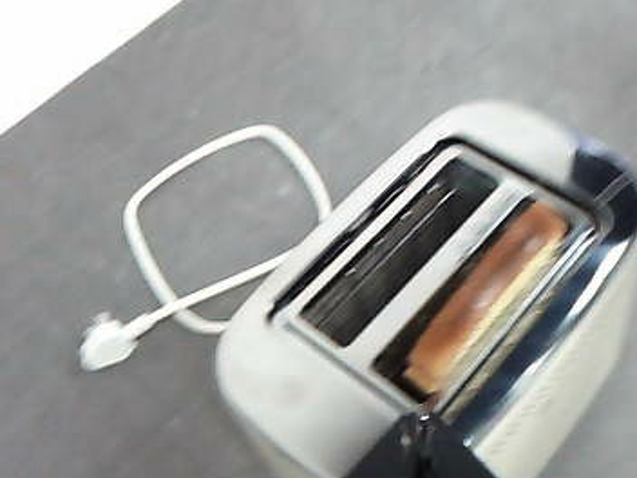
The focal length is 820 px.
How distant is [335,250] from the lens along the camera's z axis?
0.47 meters

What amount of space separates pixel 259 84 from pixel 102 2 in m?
0.17

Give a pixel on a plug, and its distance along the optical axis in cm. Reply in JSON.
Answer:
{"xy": [105, 346], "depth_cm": 65.6}

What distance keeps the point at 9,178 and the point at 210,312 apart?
26.5 cm

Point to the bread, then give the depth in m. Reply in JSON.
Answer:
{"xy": [487, 292], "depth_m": 0.415}

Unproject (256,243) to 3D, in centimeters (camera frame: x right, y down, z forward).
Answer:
(-5.3, 0.4, 71.4)

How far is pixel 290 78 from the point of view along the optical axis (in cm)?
82.7

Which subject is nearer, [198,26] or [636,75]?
[636,75]

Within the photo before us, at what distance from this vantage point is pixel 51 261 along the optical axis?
0.74 meters

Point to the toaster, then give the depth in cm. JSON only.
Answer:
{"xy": [444, 310], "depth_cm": 41.8}

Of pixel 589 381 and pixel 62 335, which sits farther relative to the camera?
pixel 62 335

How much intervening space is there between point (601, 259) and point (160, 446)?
1.172 feet

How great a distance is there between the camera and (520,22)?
0.81 metres

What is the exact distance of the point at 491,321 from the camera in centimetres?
41.2

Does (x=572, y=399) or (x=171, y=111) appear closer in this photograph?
(x=572, y=399)

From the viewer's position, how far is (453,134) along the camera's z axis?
504 millimetres

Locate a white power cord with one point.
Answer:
(142, 241)

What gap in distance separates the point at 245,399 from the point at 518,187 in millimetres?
196

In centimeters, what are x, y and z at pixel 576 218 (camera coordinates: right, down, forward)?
(14.4, -1.2, 44.8)

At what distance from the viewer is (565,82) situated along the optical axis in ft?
2.47

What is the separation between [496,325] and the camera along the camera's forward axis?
41.2cm
